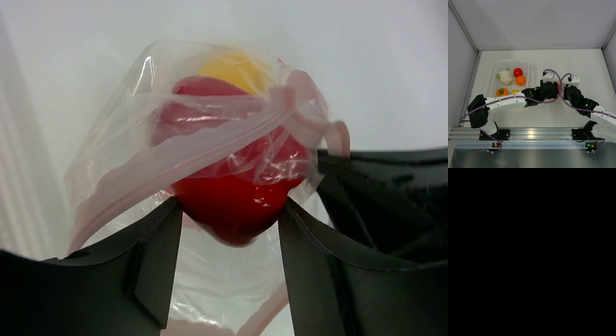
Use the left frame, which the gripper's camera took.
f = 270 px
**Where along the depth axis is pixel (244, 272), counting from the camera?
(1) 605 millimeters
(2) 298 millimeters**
2

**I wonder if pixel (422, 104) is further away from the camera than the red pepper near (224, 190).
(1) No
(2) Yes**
2

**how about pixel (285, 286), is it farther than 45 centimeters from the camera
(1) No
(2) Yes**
1

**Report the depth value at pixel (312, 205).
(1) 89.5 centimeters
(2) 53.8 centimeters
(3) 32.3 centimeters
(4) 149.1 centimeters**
3

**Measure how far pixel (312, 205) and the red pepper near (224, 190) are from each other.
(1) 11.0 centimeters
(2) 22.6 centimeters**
2

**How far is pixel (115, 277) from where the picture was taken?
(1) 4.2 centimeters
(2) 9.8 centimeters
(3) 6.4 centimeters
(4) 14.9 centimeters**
3

